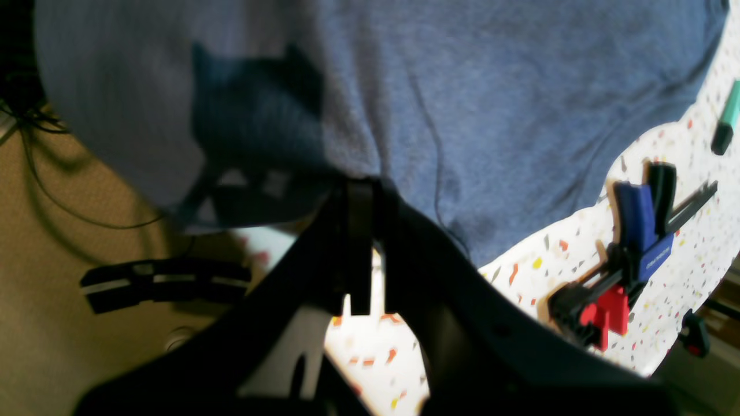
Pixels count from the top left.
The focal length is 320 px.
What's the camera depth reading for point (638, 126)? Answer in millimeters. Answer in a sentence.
Looking through the camera, point (638, 126) is about 276 mm away.
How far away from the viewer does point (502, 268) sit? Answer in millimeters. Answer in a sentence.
Seen from the camera, point (502, 268) lies at a depth of 257 mm.
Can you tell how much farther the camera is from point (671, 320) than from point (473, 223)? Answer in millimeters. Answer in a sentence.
Relative to the camera, point (671, 320) is deeper than point (473, 223) by 253 mm.
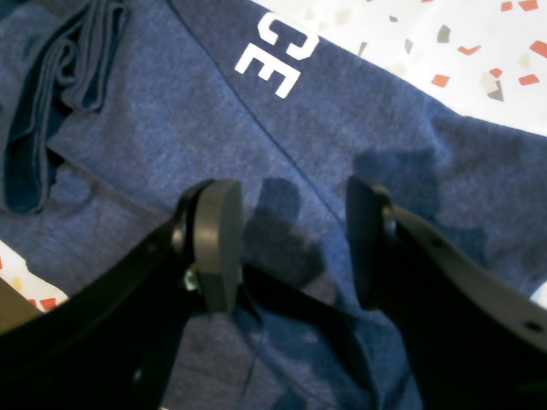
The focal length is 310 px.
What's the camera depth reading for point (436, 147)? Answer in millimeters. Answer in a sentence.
Looking through the camera, point (436, 147) is about 148 mm away.
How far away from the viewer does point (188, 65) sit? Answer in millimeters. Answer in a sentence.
Seen from the camera, point (188, 65) lies at a depth of 177 mm.
